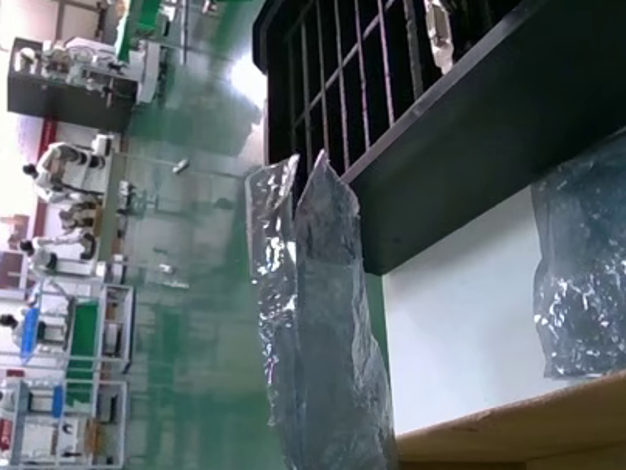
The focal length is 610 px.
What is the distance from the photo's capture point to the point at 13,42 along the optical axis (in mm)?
7019

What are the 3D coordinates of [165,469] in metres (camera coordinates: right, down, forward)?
(-1.092, 1.728, 4.320)

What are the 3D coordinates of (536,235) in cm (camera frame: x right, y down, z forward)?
(18.1, 0.1, 50.7)

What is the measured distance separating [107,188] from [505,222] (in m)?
4.39

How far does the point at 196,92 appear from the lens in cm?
519.3

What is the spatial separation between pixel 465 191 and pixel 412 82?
0.10m

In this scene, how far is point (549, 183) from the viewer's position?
1.649 ft

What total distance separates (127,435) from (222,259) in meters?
2.85

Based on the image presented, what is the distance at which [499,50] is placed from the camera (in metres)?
0.38

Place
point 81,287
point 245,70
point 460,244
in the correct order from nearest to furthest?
point 460,244
point 245,70
point 81,287

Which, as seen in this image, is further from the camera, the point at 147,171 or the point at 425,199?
the point at 147,171

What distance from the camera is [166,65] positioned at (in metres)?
6.49

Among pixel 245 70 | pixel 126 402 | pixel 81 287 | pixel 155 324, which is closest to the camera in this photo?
pixel 245 70

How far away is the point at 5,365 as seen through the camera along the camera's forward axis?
20.640 ft

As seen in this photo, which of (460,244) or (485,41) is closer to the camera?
(485,41)

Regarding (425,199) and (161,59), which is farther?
(161,59)

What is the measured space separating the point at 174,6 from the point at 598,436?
6368mm

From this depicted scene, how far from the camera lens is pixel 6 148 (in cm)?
711.4

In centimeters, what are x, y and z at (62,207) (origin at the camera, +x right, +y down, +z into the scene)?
(-217.8, -24.4, 519.6)

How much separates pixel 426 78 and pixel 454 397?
0.28m

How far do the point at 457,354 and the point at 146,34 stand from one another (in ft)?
19.15

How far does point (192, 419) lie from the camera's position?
12.889 ft

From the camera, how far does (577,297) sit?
0.46 metres
